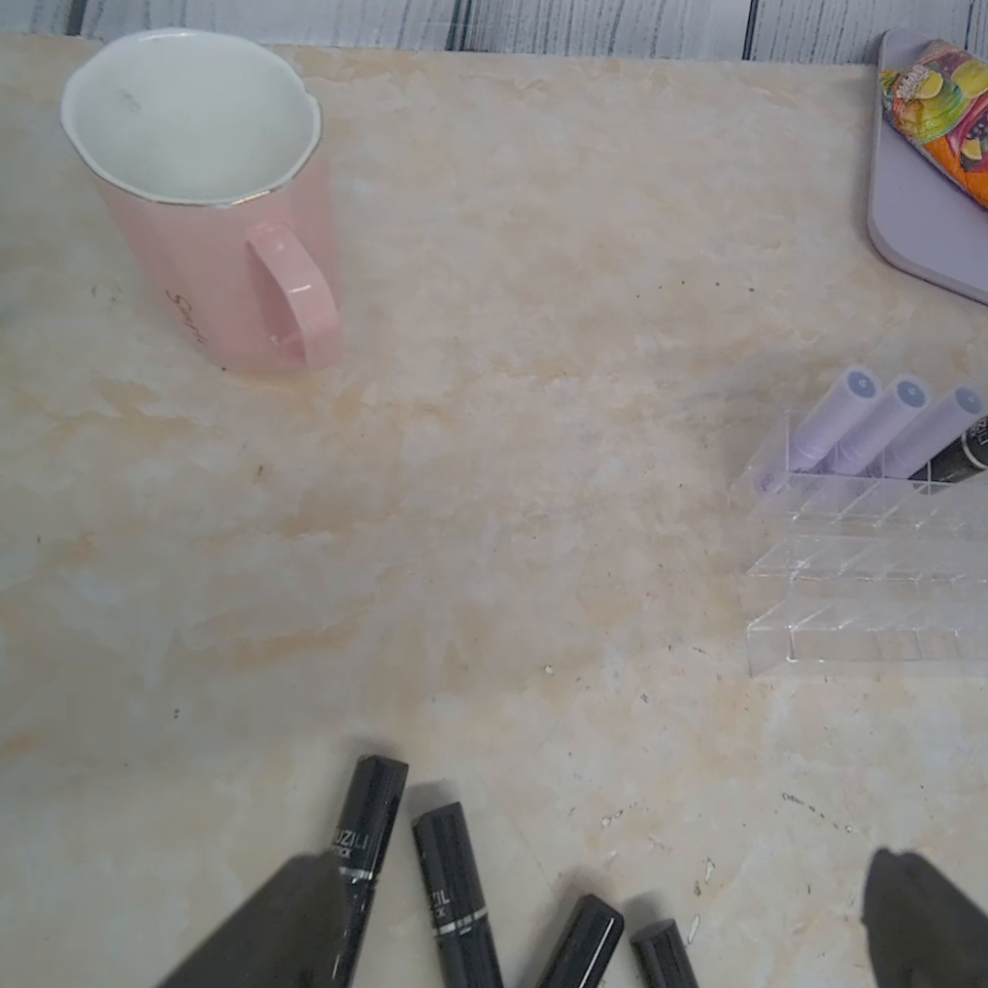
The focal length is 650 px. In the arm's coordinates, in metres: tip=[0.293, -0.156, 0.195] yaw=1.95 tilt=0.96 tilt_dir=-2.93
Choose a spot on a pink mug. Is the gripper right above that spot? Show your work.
Pink mug: at (190, 117)
Spot straight below the gripper: (480, 863)
Gap right in the picture ≈ -0.130 m
Gap up in the picture ≈ 0.230 m
Picture right, in the arm's axes = (cos(yaw), sin(yaw)) = (cos(1.95), sin(1.95)) = (-0.370, 0.929)
Picture up, in the arm's axes = (-sin(yaw), cos(yaw)) = (-0.929, -0.370)
Move = gap right × picture right + gap up × picture up = -0.130 × (-0.370, 0.929) + 0.230 × (-0.929, -0.370) = (-0.166, -0.206) m
New position = tip + move = (0.293, -0.156) + (-0.166, -0.206) = (0.127, -0.362) m
Distance to move = √((-0.166)² + (-0.206)²) = 0.265 m
Lined up (within 0.02 m)? 0.265 ≥ 0.02, so no
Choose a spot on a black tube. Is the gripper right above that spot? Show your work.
Black tube: at (379, 780)
Spot straight below the gripper: (480, 863)
Gap right in the picture ≈ -0.040 m
Gap up in the picture ≈ 0.026 m
Picture right, in the arm's axes = (cos(yaw), sin(yaw)) = (cos(1.95), sin(1.95)) = (-0.370, 0.929)
Picture up, in the arm's axes = (-sin(yaw), cos(yaw)) = (-0.929, -0.370)
Move = gap right × picture right + gap up × picture up = -0.040 × (-0.370, 0.929) + 0.026 × (-0.929, -0.370) = (-0.009, -0.047) m
New position = tip + move = (0.293, -0.156) + (-0.009, -0.047) = (0.284, -0.203) m
Distance to move = √((-0.009)² + (-0.047)²) = 0.048 m
Lined up (within 0.02 m)? 0.048 ≥ 0.02, so no
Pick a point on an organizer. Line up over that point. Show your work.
Organizer: at (877, 606)
Spot straight below the gripper: (480, 863)
Gap right in the picture ≈ 0.195 m
Gap up in the picture ≈ 0.109 m
Picture right, in the arm's axes = (cos(yaw), sin(yaw)) = (cos(1.95), sin(1.95)) = (-0.370, 0.929)
Picture up, in the arm's axes = (-sin(yaw), cos(yaw)) = (-0.929, -0.370)
Move = gap right × picture right + gap up × picture up = 0.195 × (-0.370, 0.929) + 0.109 × (-0.929, -0.370) = (-0.173, 0.141) m
New position = tip + move = (0.293, -0.156) + (-0.173, 0.141) = (0.120, -0.015) m
Distance to move = √((-0.173)² + 0.141²) = 0.223 m
Lined up already (within 0.02 m)? 0.223 ≥ 0.02, so no
